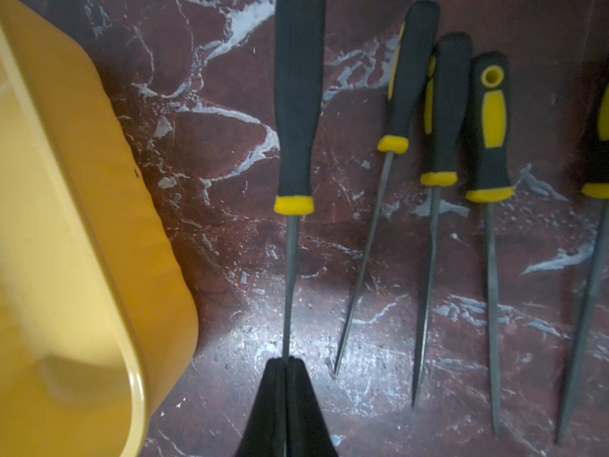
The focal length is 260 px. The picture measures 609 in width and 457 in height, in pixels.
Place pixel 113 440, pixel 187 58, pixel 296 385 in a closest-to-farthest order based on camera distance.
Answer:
pixel 296 385 < pixel 113 440 < pixel 187 58

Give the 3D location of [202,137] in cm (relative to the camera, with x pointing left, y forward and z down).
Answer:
(6.3, 15.1, -5.2)

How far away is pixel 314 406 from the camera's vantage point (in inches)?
2.80

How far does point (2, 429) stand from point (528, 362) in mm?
306

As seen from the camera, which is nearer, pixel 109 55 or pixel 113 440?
pixel 113 440

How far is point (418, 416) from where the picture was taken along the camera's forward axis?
0.492 feet

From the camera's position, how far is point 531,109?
0.130 m

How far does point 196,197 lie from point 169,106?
0.181 feet

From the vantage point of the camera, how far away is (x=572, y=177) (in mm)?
131

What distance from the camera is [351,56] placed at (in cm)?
13.8

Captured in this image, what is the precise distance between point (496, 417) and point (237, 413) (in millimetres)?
146

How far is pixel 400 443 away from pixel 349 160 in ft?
0.499

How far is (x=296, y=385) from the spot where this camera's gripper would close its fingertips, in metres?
0.019

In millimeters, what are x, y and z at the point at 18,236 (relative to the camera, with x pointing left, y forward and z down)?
(212, 171, 6)

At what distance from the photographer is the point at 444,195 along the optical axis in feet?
0.455

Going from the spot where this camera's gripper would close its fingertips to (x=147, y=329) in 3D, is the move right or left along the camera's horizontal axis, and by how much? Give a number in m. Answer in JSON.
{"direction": "left", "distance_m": 0.060}

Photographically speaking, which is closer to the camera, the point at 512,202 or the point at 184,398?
the point at 512,202

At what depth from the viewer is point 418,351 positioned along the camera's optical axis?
14.7 cm

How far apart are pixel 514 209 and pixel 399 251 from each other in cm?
5.6

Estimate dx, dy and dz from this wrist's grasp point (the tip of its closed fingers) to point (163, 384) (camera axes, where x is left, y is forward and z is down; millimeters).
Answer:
(56, 16, 16)

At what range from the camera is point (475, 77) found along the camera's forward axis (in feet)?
0.390

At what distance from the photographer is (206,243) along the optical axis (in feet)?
0.515

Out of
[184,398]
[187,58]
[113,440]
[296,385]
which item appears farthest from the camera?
[184,398]

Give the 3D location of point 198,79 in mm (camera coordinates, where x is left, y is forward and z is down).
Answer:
(65, 148, -84)

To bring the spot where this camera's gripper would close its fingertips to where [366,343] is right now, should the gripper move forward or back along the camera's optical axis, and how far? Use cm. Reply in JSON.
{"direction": "forward", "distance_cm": 5.4}

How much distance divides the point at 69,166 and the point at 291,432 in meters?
0.124
